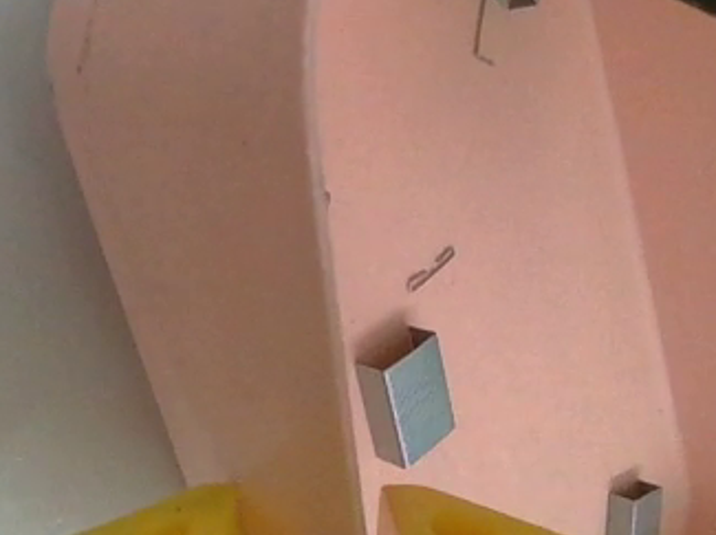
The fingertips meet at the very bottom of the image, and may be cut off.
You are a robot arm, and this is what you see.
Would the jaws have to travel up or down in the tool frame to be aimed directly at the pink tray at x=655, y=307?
Down.

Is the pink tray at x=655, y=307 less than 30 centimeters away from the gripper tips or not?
Yes.

